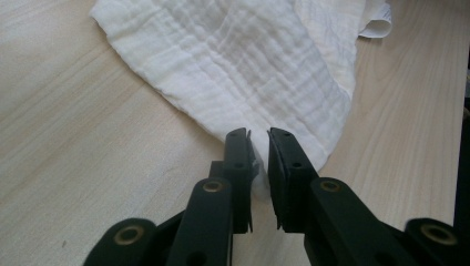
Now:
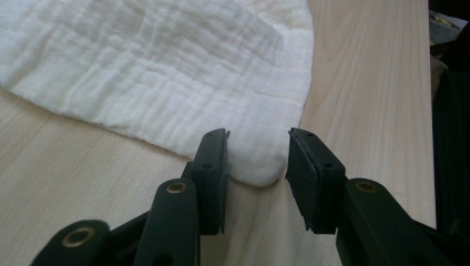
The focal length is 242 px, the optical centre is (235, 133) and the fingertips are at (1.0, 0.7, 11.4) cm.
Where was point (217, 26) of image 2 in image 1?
[285, 37]
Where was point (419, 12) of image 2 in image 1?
[460, 57]
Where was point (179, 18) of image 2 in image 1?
[252, 22]
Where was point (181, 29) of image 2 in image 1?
[251, 33]
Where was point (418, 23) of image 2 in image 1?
[457, 67]
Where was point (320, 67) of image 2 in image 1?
[370, 84]
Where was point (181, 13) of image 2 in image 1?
[256, 18]
